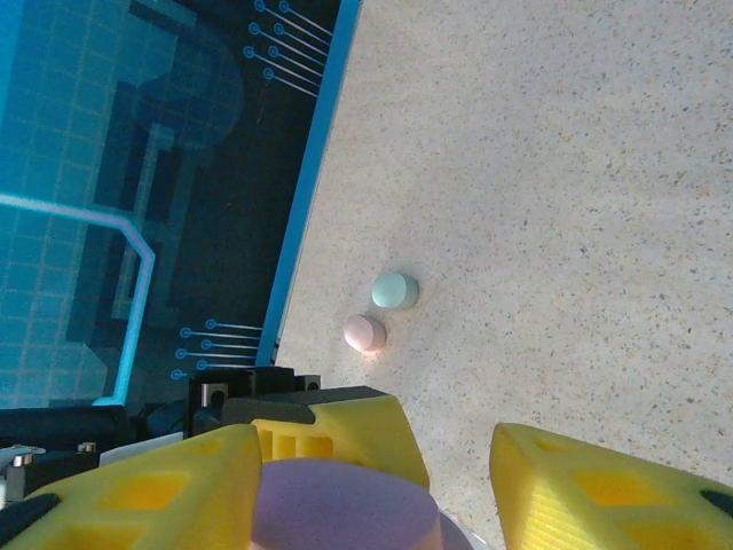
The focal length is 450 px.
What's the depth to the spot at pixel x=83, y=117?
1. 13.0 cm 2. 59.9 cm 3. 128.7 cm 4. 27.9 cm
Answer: 2. 59.9 cm
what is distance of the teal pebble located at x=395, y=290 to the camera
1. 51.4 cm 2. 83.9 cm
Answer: 1. 51.4 cm
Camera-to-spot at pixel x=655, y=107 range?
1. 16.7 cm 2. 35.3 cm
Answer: 2. 35.3 cm
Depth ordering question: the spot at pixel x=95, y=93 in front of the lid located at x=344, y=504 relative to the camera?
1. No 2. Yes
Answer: 1. No
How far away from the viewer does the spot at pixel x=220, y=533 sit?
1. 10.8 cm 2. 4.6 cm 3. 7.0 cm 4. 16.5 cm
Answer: 3. 7.0 cm
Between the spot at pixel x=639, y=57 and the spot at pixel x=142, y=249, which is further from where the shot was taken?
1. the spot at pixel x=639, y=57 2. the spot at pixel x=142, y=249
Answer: 2. the spot at pixel x=142, y=249
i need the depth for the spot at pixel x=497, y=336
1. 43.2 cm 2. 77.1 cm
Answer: 1. 43.2 cm
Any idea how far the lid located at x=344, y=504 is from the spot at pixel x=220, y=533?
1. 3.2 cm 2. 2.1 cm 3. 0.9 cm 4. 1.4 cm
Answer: 1. 3.2 cm
